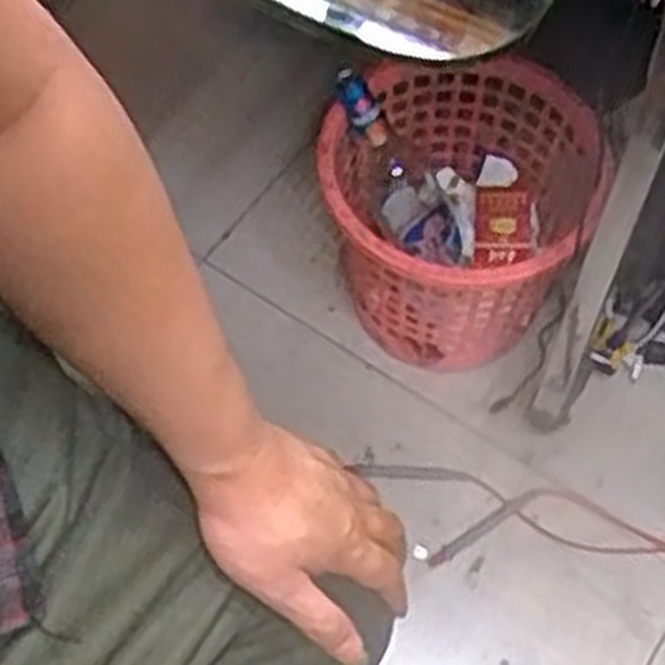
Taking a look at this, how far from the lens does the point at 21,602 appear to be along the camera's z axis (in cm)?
56.5

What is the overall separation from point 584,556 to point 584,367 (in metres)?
0.19

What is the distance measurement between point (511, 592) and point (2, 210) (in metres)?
0.80

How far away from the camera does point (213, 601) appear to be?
0.65 meters

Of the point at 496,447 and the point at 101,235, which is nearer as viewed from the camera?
the point at 101,235

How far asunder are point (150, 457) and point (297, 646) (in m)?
0.14

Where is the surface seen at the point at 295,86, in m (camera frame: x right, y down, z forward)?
(-0.042, -0.279, 1.347)

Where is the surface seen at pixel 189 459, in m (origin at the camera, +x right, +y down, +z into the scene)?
(-0.073, 0.064, 0.617)

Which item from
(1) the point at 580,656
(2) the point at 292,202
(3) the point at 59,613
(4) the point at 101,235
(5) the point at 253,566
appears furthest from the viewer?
(2) the point at 292,202

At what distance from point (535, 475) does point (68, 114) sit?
81.0cm

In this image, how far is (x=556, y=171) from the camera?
121.0cm

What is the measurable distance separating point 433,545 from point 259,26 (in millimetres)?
616

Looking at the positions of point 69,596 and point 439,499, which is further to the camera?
point 439,499

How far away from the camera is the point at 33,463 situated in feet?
1.91

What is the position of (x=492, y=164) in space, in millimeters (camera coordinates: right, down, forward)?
(167, -176, 1238)

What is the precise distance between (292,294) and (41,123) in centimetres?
89.0

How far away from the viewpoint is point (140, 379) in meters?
0.58

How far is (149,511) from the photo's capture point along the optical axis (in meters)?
0.64

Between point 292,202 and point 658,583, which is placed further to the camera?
point 292,202

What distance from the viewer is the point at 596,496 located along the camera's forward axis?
1187mm

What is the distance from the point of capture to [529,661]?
1.13 metres

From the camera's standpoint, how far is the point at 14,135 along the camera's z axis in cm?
47.2

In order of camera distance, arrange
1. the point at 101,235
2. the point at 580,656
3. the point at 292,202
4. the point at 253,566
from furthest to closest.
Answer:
the point at 292,202 > the point at 580,656 > the point at 253,566 > the point at 101,235
